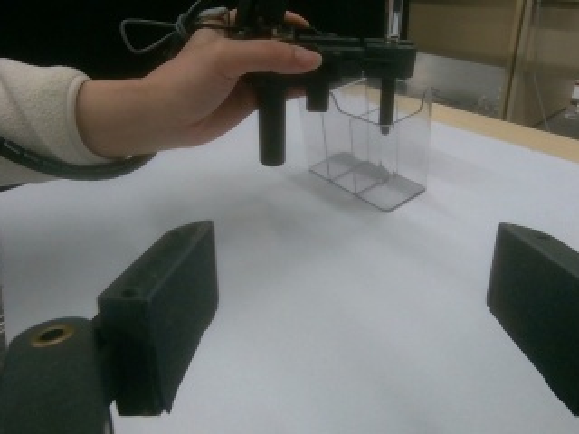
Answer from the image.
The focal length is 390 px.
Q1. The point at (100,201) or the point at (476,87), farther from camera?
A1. the point at (476,87)

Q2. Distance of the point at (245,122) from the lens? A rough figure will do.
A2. 23 inches

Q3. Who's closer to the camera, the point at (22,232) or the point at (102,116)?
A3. the point at (102,116)

